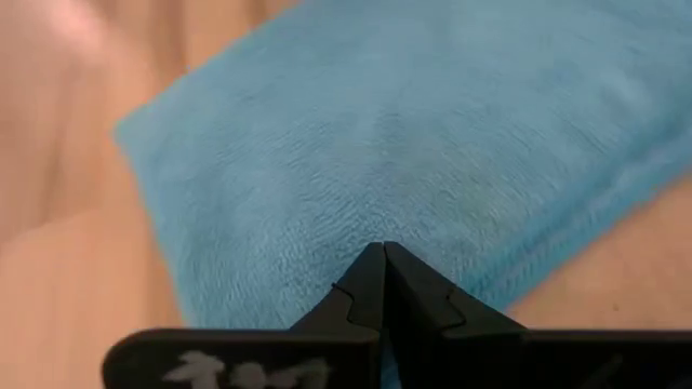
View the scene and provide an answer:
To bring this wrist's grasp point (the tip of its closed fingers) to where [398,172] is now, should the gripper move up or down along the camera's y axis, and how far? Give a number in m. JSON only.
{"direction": "up", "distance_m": 0.027}

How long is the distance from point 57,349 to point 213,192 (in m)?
0.08

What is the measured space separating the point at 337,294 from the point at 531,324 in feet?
0.22

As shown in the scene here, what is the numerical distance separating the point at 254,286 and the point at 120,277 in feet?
0.18

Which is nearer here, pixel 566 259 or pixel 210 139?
pixel 566 259

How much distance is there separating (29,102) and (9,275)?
0.350 feet

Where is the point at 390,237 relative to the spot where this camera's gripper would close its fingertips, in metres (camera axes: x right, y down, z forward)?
(0.004, -0.005, 0.011)

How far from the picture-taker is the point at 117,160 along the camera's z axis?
16.2cm

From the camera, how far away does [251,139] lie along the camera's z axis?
0.490 feet

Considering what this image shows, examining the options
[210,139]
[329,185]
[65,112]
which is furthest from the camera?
[65,112]

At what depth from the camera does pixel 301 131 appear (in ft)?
0.48

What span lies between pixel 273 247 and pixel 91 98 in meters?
0.14

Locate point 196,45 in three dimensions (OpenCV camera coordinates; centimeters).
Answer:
(-8.2, -8.1, 18.9)

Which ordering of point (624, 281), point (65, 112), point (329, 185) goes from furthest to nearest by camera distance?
point (65, 112), point (329, 185), point (624, 281)

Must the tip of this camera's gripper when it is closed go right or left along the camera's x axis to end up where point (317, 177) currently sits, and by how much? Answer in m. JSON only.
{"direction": "left", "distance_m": 0.022}

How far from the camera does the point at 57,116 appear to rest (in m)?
0.18

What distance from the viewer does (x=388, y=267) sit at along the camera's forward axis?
0.09 meters

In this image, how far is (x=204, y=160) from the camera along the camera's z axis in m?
0.15

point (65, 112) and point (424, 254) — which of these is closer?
point (424, 254)

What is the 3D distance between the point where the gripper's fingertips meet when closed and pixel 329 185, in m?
0.04

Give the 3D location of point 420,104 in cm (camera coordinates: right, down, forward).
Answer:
(2.9, -3.7, 14.2)

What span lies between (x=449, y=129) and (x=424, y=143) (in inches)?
0.44

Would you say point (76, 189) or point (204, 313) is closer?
point (204, 313)

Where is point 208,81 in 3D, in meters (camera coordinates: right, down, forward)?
(-0.068, -0.056, 0.170)

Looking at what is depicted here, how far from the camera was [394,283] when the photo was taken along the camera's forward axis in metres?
0.08

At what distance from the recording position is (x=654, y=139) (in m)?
0.12

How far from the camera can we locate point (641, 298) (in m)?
0.10
